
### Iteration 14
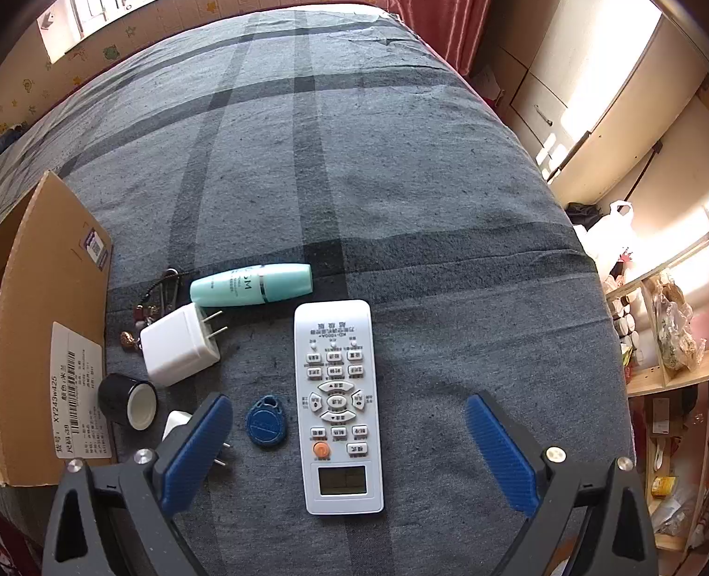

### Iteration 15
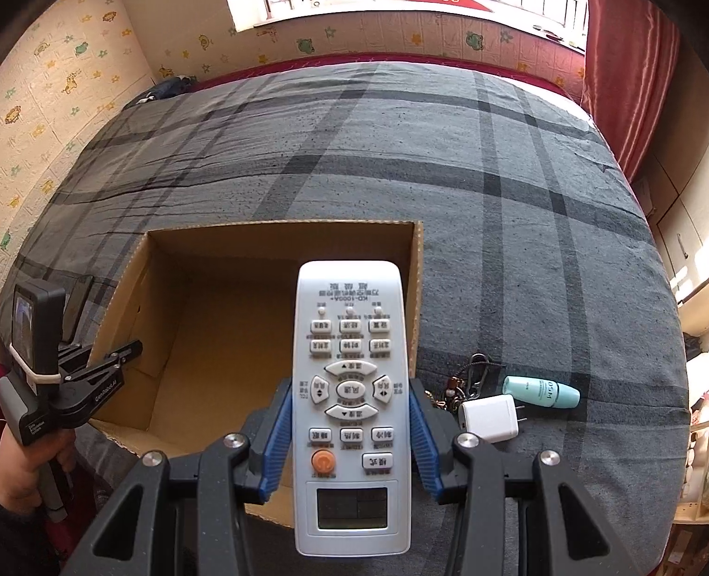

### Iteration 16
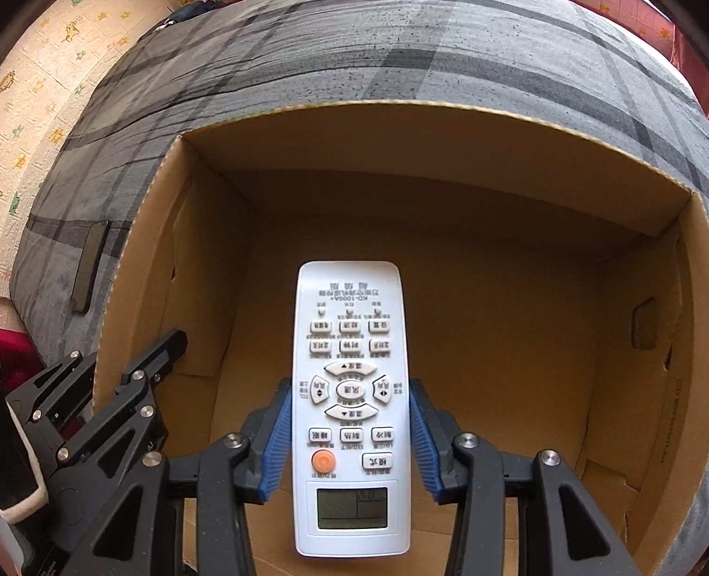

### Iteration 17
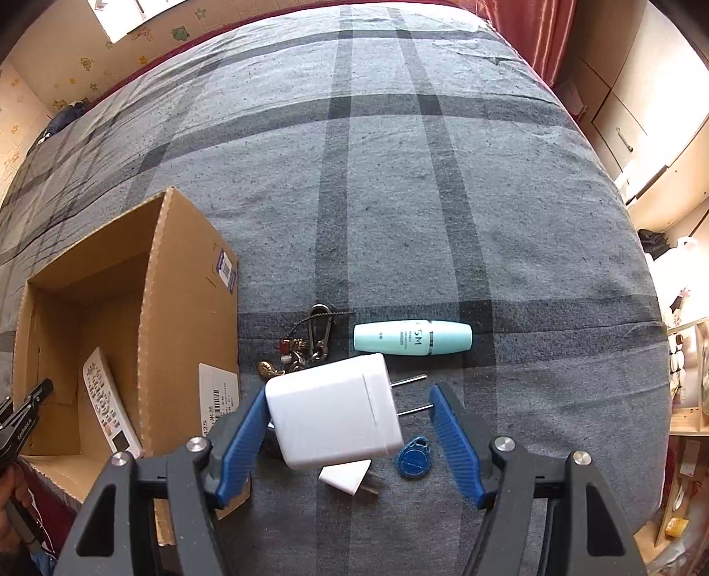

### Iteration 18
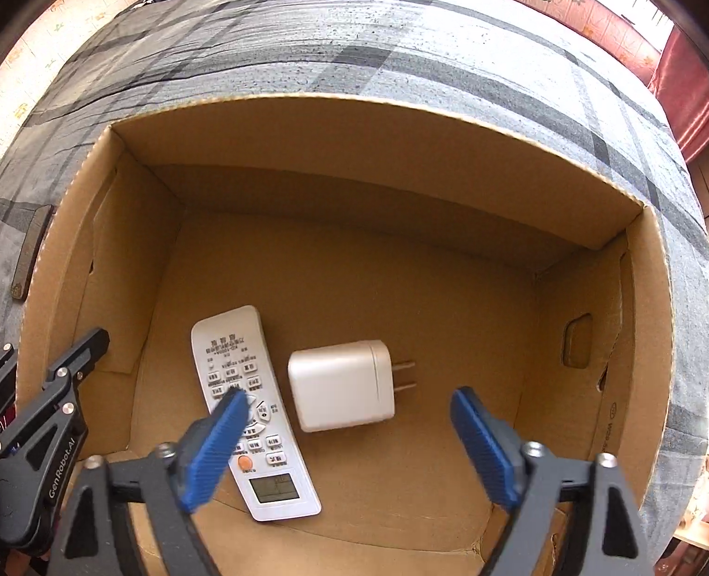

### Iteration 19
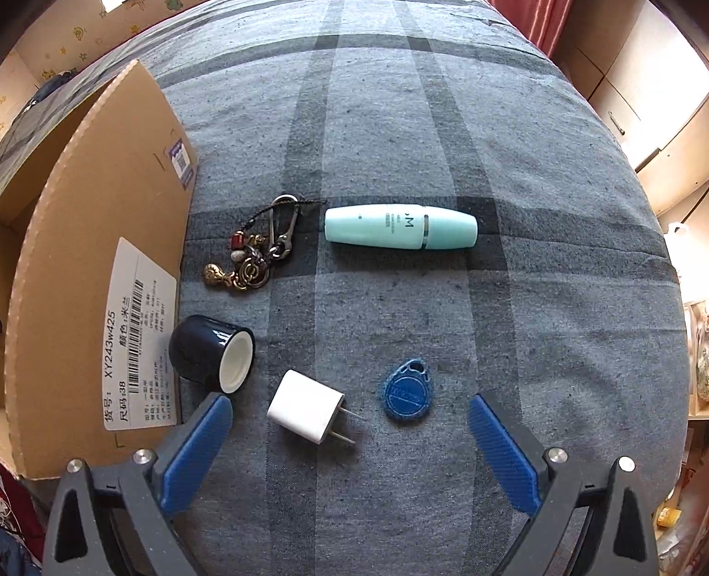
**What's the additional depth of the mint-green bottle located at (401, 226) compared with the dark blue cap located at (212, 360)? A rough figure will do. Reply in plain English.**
3 centimeters, approximately.

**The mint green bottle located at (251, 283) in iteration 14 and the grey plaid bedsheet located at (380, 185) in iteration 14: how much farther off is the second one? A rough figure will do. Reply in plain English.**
Just about 6 centimeters.

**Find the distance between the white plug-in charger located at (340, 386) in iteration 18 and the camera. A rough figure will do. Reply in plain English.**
Around 14 centimeters.

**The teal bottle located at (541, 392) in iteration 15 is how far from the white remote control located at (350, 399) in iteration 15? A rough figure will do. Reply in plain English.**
22 centimeters

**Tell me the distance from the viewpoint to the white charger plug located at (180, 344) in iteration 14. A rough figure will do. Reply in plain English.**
It's about 16 centimeters away.

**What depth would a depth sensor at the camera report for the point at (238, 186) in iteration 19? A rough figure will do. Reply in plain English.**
Depth: 19 centimeters.

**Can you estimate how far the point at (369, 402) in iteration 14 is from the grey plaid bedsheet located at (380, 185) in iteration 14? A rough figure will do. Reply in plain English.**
The distance is about 18 centimeters.

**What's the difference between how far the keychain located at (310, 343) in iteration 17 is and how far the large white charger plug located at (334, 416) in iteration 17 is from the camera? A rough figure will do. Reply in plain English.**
13 centimeters farther.

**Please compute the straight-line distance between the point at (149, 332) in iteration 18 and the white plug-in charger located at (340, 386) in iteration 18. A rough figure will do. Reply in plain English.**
approx 16 centimeters

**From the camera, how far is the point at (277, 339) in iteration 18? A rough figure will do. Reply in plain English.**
18 centimeters.

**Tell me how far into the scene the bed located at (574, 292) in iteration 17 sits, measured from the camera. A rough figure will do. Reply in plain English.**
The depth is 21 centimeters.

